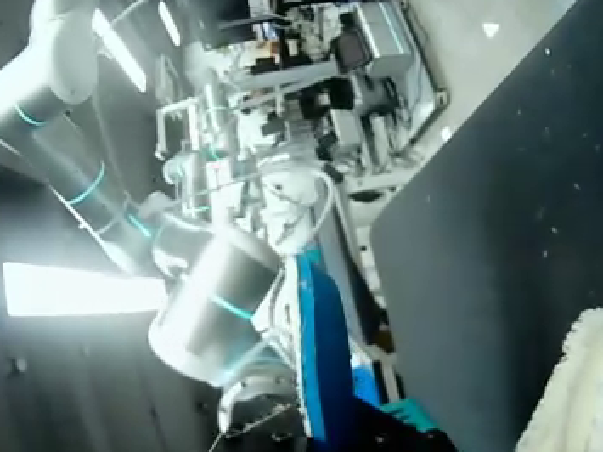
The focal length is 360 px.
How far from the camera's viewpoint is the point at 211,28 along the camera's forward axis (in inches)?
74.68

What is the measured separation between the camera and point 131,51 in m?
4.18

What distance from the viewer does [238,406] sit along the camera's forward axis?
0.904 ft

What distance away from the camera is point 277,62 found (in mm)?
2255

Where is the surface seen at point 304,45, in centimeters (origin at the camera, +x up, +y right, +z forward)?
(235.0, 0.1, 423.3)

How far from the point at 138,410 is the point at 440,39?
4179 millimetres

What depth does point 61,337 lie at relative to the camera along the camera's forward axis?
2529mm

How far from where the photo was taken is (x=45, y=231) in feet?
8.12

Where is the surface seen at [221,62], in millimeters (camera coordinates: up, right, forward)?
(2437, -1198, 4833)

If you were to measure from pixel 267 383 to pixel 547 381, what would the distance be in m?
0.24

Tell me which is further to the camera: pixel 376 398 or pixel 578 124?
pixel 376 398

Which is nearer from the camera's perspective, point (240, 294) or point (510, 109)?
point (510, 109)

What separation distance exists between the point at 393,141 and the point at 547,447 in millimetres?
2390

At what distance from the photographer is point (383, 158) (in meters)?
2.90

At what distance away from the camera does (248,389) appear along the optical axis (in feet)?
0.99

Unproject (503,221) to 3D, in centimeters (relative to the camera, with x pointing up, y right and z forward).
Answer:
(0.7, 14.2, 22.6)

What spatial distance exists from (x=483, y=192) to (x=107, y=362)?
374.9cm

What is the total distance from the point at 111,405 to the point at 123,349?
0.65m

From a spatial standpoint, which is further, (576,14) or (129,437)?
(129,437)

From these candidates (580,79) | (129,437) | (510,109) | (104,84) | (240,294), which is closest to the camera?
(580,79)

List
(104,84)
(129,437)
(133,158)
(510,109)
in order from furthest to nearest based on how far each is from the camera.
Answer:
(133,158) > (104,84) > (129,437) > (510,109)

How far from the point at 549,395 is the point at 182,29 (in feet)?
19.97

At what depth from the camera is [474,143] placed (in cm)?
24.5
